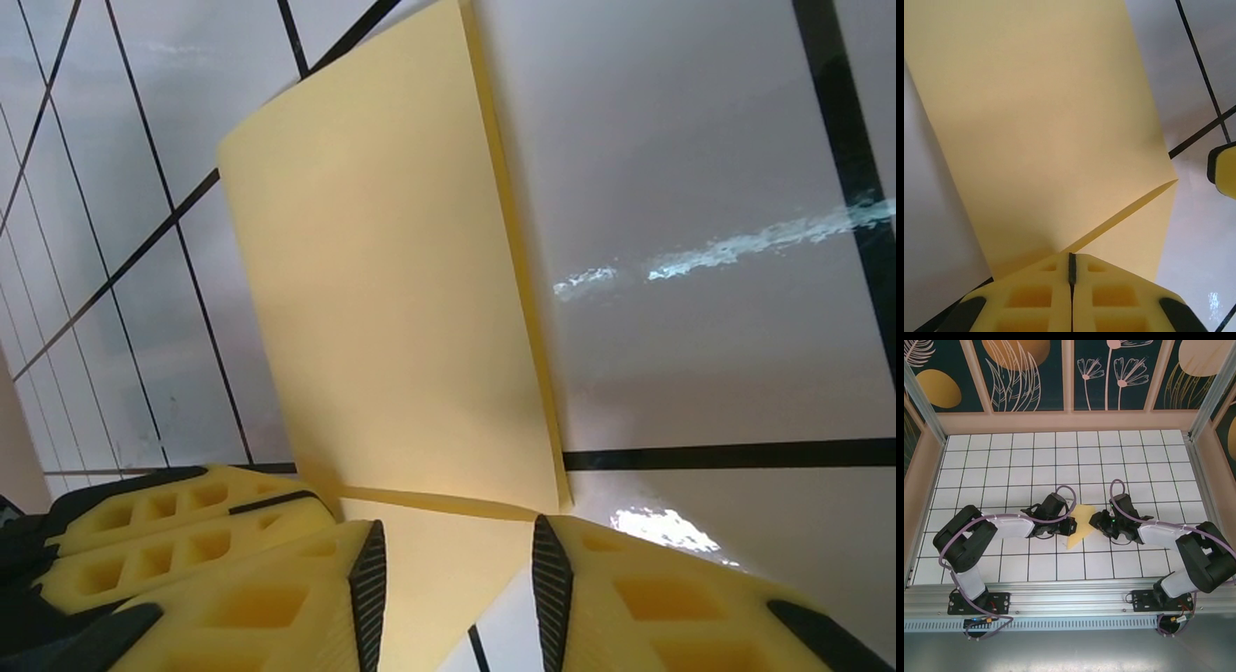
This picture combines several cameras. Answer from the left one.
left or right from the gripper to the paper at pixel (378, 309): left
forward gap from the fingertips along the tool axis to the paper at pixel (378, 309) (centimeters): 5.7
